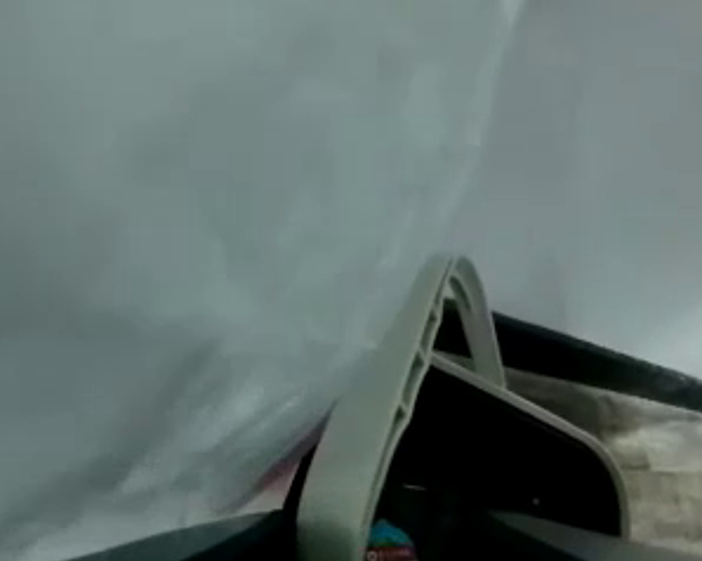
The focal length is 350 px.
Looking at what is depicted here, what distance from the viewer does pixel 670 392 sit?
1.722ft

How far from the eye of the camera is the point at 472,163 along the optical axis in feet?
0.97

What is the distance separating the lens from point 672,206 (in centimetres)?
27.9

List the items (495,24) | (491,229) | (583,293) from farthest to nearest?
(583,293) → (491,229) → (495,24)

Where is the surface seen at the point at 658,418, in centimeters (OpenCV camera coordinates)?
(62.2, 25.9, 53.6)

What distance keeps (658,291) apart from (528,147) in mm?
281

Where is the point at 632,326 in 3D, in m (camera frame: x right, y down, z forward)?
(0.396, 0.053, 0.414)

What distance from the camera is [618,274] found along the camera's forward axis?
1.162 ft

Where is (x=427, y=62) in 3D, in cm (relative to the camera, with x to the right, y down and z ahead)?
(5.3, -16.1, 24.3)

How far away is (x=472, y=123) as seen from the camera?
0.27 m

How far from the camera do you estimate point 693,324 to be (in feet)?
1.28

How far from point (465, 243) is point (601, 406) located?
17.40 inches

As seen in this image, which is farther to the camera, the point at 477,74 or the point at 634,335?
the point at 634,335

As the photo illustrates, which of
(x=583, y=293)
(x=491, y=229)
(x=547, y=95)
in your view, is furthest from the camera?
(x=583, y=293)

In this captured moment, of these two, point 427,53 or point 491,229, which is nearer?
point 427,53

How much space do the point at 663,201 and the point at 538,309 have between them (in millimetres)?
193

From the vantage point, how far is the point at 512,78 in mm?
237

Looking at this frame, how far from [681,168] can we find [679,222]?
70 millimetres

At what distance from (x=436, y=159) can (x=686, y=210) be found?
26.6cm

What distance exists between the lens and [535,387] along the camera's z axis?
498 millimetres

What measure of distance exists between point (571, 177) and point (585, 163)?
0.02 m

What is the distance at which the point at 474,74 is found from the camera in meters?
0.24

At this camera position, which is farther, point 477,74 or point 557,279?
point 557,279
